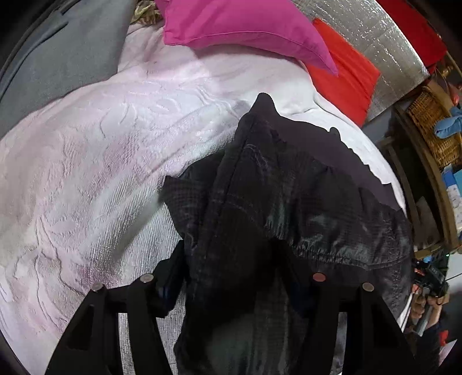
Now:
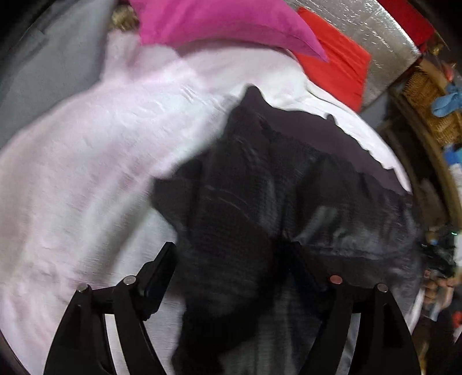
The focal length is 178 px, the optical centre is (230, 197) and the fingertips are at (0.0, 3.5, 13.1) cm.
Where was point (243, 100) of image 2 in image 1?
[255, 107]
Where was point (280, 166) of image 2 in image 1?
[287, 174]
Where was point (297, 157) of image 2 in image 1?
[302, 167]
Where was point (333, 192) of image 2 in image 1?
[333, 203]
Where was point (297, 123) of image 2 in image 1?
[303, 134]
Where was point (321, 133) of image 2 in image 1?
[324, 145]
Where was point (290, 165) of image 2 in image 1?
[296, 174]
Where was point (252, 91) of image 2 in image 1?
[264, 100]
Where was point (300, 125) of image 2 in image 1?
[306, 136]
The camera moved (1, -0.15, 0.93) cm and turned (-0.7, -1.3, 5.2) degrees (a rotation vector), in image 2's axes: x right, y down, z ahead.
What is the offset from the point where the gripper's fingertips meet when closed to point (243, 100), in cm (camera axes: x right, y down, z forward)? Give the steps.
Match in image 1: (255, 107)
Lens distortion: too large to triangulate
Estimated depth ≈ 17.7 cm
Right of the camera ≈ 1.4 cm
Down from the camera ≈ -10.8 cm
From the fingertips = (right, down, depth) - fingertips = (1.4, -10.8, 17.7) - (0.0, 3.5, 13.1) = (1.4, -14.3, 4.6) cm
If I closed now, would that point be between the fingertips? no
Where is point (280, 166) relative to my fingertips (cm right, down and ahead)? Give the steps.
Match in image 1: (287, 174)
Lens distortion: small
Without the rotation = (287, 174) rotated by (0.7, 1.3, -5.2) degrees = (289, 166)
Disparity in x = 289 - 280 = 9 px, too small to triangulate
Estimated depth ≈ 13.9 cm
Right of the camera ≈ 4.1 cm
Down from the camera ≈ -2.5 cm
From the fingertips = (right, down, depth) - fingertips = (4.1, -2.5, 13.9) - (0.0, 3.5, 13.1) = (4.1, -6.0, 0.8) cm
If I closed now, would that point be between the fingertips? no
